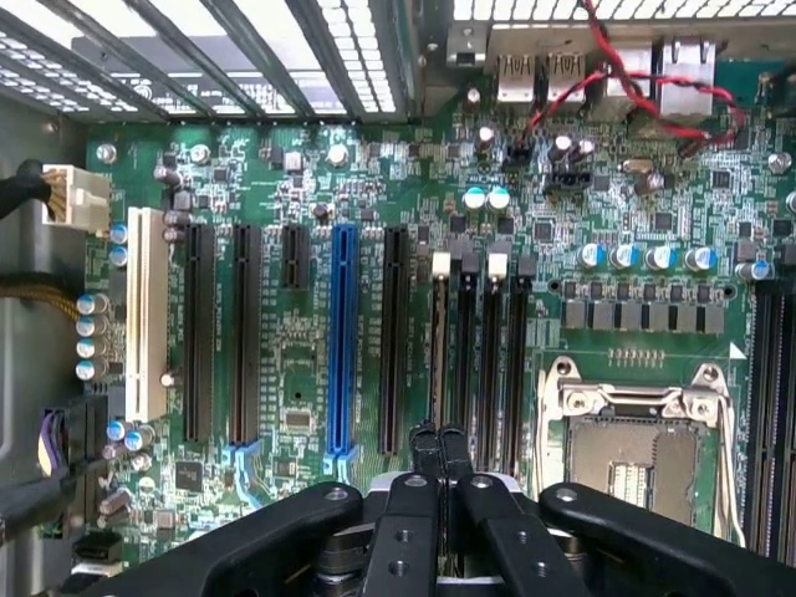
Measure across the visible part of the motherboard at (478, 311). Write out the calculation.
Actual size ≈ 27.2 cm
Opposite edges: (79, 327), (760, 300)
Size in pixels = √((760 - 79)² + (327 - 300)²) = 682 px
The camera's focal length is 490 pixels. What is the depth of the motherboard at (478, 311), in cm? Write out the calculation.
Depth = focal length × actual size / size in pixels = 490 × 27.2 / 682 = 19.5 cm
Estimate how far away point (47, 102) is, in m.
0.184
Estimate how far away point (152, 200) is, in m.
0.205
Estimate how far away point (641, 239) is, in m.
0.190
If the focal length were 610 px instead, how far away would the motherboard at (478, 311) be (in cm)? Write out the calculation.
Depth = focal length × actual size / size in pixels = 610 × 27.2 / 682 = 24.3 cm
